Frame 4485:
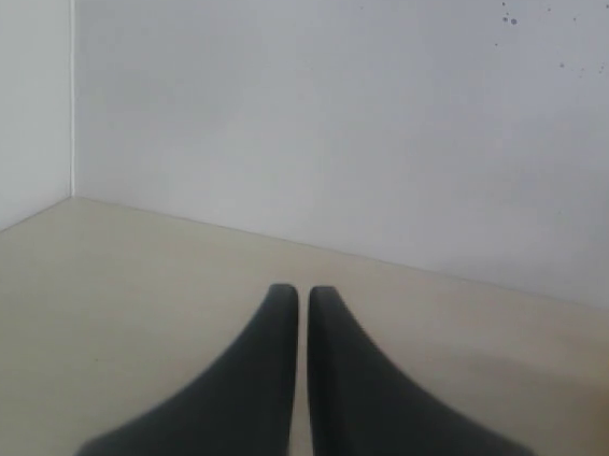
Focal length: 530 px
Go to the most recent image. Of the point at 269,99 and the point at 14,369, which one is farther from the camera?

the point at 269,99

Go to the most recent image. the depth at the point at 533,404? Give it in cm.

38.7 cm

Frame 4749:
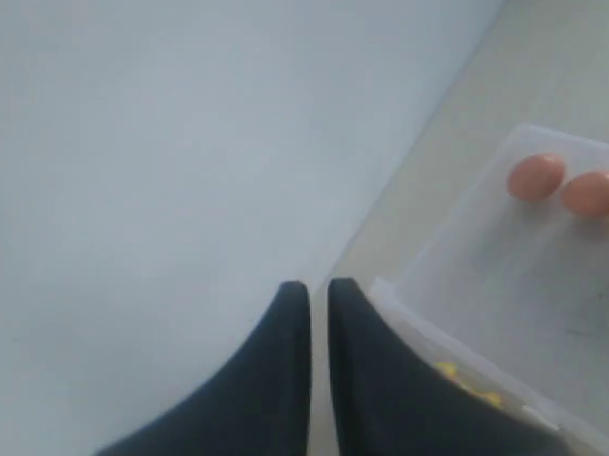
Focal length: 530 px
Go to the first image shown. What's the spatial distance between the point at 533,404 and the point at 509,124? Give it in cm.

25.0 cm

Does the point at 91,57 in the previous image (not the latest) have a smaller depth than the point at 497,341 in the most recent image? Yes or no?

no

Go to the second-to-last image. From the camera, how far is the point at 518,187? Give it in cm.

51.7 cm

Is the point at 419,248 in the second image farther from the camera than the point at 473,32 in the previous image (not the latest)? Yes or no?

yes

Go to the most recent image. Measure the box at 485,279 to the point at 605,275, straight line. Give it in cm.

9.6 cm

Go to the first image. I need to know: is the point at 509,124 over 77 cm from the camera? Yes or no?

no

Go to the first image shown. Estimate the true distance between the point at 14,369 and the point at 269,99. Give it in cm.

31.8 cm

